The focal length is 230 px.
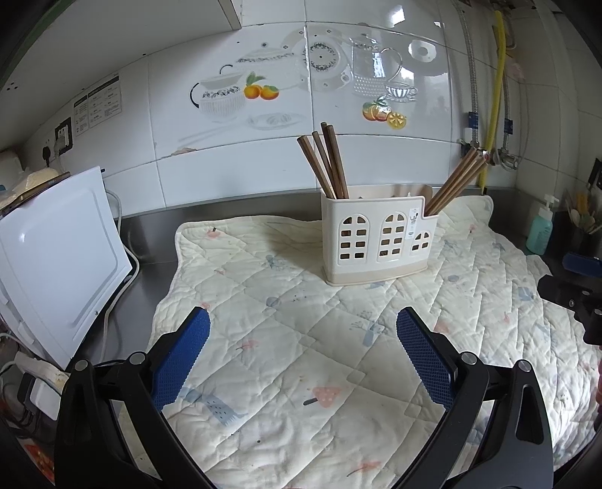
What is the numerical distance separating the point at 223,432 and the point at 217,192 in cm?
42.0

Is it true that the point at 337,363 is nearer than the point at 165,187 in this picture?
Yes

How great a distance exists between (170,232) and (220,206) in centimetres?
13.9

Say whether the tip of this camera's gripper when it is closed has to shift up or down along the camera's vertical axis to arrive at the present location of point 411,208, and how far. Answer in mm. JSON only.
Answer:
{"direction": "up", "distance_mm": 85}

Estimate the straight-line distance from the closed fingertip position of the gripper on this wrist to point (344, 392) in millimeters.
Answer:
147

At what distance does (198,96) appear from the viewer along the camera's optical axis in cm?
34.8

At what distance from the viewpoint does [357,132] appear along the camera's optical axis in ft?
1.369

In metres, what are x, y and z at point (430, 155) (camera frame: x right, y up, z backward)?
(0.292, 0.202, -0.448)

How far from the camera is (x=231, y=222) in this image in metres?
0.439

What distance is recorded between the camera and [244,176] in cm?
43.9

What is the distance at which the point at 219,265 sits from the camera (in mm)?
431

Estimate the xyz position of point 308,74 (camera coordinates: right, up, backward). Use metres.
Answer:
(0.009, 0.318, -0.354)

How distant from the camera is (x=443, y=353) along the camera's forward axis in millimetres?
64

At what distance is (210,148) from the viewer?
40.3 cm

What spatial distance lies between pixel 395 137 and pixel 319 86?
18.9 centimetres

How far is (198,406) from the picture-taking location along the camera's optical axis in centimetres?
18.5

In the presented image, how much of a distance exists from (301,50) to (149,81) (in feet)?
1.035

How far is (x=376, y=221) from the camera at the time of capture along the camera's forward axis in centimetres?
31.5

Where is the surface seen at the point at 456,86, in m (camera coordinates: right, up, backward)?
(0.363, 0.372, -0.366)

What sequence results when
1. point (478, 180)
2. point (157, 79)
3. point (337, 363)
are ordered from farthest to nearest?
point (478, 180)
point (157, 79)
point (337, 363)

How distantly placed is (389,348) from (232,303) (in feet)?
0.767

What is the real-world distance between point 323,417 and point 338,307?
0.536 feet

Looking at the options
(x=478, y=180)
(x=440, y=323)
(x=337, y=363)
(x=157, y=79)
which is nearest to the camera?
(x=337, y=363)

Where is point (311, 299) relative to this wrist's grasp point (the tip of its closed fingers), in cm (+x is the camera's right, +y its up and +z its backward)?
(1.2, -4.9, -20.8)

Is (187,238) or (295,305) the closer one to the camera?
(295,305)

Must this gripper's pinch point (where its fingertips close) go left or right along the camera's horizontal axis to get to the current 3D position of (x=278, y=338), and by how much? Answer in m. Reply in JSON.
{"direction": "left", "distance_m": 0.031}

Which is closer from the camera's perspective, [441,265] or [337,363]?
[337,363]
